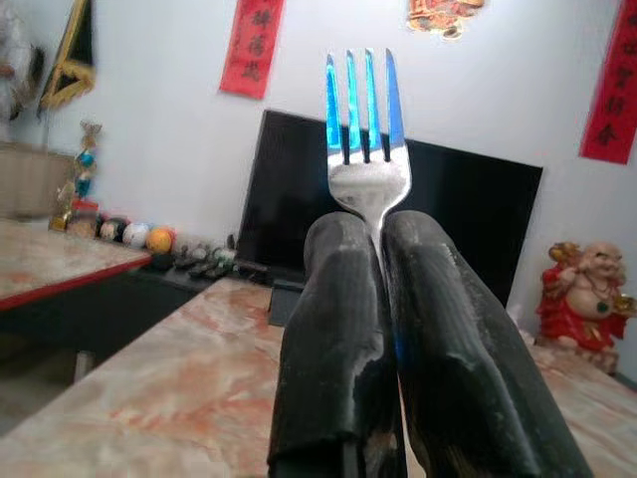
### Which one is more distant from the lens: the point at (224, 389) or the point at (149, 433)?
the point at (224, 389)

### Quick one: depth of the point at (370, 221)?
10.4cm

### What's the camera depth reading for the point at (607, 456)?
54.3cm

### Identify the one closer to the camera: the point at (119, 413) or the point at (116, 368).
the point at (119, 413)

